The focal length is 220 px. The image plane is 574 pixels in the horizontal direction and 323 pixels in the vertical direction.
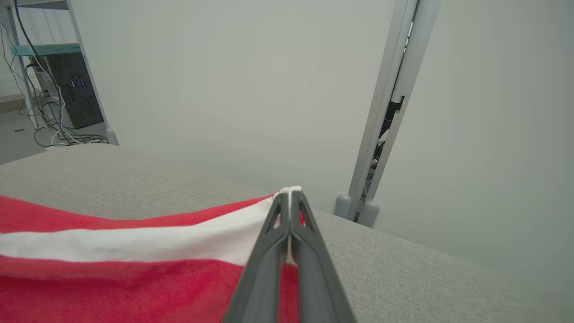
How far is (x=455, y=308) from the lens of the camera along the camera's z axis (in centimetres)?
21.3

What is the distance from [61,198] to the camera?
12.42 inches

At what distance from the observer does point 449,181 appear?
47.6cm

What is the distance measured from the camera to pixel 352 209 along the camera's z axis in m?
0.601

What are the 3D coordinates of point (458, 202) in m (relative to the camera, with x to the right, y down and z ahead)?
(0.378, 0.055, 0.485)

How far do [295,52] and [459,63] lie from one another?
31.6cm

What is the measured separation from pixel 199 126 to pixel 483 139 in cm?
70.5

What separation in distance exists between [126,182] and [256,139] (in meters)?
0.335

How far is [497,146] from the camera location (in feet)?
1.359

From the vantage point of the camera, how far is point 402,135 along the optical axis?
48.0cm

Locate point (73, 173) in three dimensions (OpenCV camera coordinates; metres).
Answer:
(-0.387, -0.007, 0.391)

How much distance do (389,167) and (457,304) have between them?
1.133ft

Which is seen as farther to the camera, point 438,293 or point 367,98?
point 367,98

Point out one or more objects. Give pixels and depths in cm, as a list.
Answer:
- metal post (378, 107): 47.4 cm
- computer tower (74, 89): 127.6 cm

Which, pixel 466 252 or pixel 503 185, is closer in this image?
pixel 503 185

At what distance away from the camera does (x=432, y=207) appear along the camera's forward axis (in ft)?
1.685

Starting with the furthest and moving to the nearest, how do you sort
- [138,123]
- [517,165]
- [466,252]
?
[138,123], [466,252], [517,165]

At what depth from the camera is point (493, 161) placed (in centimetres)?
42.5
